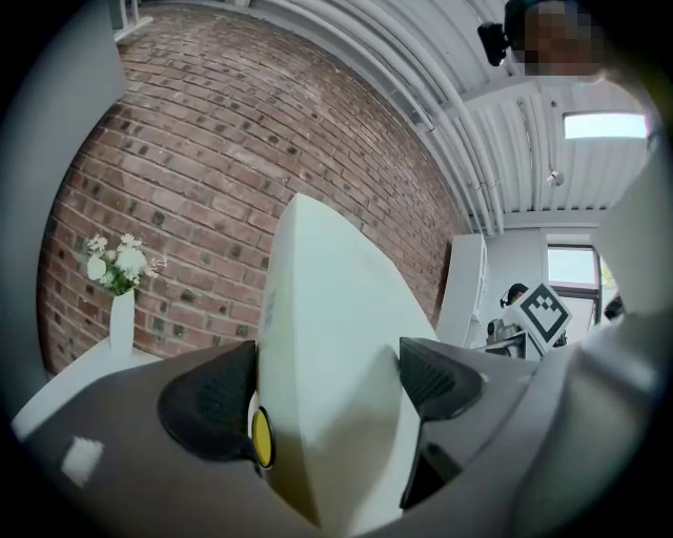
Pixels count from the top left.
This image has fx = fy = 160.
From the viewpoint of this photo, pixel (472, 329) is 130.0 centimeters away.
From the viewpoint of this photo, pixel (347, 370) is 7.4 centimeters away.
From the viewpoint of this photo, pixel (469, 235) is 111.4 centimeters away.
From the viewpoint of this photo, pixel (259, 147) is 43.9 centimeters away.
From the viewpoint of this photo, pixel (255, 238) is 46.1 centimeters away.
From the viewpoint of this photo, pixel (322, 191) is 58.0 centimeters away.
